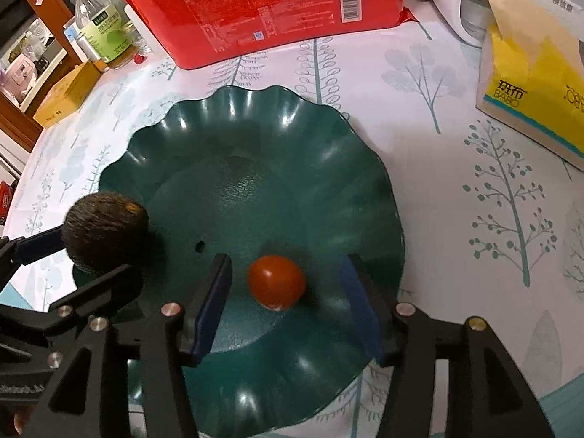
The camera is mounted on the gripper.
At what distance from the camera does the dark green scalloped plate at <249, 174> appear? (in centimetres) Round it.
The distance between the lens and the dark green scalloped plate at <249, 174> is 17 cm.
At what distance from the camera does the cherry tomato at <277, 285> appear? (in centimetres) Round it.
The distance between the lens and the cherry tomato at <277, 285> is 12 cm.
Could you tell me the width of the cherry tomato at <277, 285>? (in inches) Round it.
The width of the cherry tomato at <277, 285> is 1 in.
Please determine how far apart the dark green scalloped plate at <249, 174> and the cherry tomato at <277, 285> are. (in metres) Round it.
Measured point to point, the dark green scalloped plate at <249, 174> and the cherry tomato at <277, 285> are 0.08 m apart.
